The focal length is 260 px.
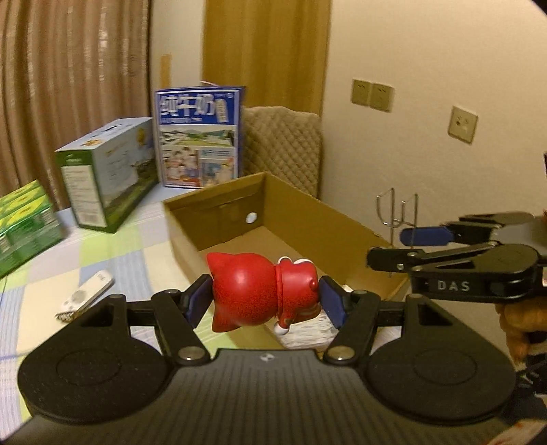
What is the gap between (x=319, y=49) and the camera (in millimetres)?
795

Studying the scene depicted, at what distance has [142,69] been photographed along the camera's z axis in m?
1.110

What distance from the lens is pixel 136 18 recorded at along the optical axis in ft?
3.060

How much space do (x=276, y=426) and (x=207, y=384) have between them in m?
0.019

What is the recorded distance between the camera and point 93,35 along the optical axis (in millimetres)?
832

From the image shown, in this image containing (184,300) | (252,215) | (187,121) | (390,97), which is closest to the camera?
(184,300)

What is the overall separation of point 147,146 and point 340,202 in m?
0.759

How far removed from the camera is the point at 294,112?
2.720 ft

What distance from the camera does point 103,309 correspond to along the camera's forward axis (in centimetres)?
7.6

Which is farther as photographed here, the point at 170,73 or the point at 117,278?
the point at 170,73

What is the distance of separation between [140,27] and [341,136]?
1.211 metres

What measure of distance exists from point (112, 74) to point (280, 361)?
1.519 m

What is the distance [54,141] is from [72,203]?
3.232 feet

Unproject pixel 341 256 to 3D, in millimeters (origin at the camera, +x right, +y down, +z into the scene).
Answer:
(122, 63, 404)

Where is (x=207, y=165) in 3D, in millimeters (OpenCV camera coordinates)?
(-157, -139, 653)

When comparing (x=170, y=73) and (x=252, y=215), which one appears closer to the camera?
(x=252, y=215)

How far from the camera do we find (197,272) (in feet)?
1.047

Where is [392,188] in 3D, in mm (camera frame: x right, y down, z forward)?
(414, -98, 773)

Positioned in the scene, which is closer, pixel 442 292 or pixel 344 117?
pixel 442 292

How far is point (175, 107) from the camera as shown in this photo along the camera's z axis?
56.9 cm

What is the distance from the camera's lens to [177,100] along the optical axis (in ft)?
1.834

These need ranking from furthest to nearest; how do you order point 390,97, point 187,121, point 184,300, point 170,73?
point 170,73, point 390,97, point 187,121, point 184,300

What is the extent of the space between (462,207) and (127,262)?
883 millimetres
